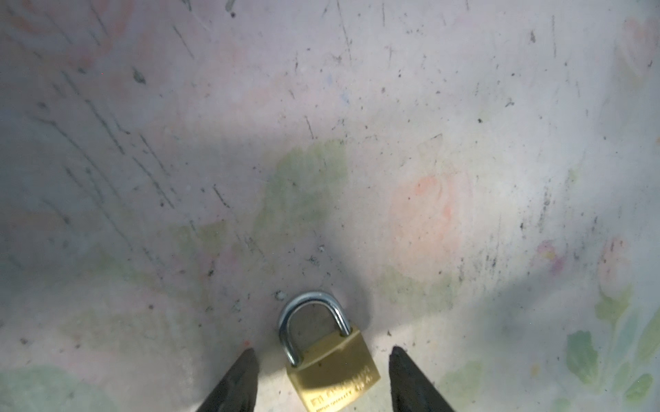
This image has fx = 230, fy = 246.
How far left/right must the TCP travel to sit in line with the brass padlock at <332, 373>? Right by 0.6 cm.
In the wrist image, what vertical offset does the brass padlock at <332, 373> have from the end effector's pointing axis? Down by 1.0 cm.
